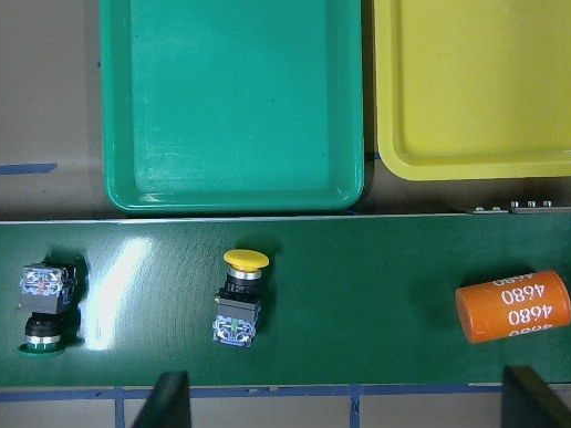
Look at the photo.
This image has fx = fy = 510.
1. Is the breadth of the orange cylinder at (x=525, y=304) smaller than 7.4 centimetres?
Yes.
2. Sanity check: how long is the orange cylinder at (x=525, y=304) really? In cm, please. Reply in plain English.
Probably 9.2 centimetres.
3. How much distance separates the camera from the orange cylinder at (x=525, y=304)? In cm, please. Reply in plain English.
43.2 centimetres, roughly.
